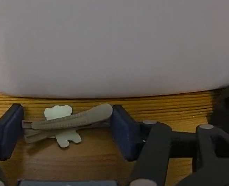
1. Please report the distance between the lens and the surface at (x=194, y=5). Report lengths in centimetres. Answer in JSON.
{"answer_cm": 11.5}
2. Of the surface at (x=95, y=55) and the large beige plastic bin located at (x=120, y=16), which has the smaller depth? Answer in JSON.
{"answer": "large beige plastic bin located at (x=120, y=16)"}
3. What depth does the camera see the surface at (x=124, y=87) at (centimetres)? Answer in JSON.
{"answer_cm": 16.7}
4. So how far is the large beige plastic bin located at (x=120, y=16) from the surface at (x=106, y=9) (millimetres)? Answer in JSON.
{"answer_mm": 8}
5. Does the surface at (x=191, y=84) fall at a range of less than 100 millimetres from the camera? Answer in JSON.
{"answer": false}
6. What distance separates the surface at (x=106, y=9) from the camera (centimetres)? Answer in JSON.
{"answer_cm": 10.8}
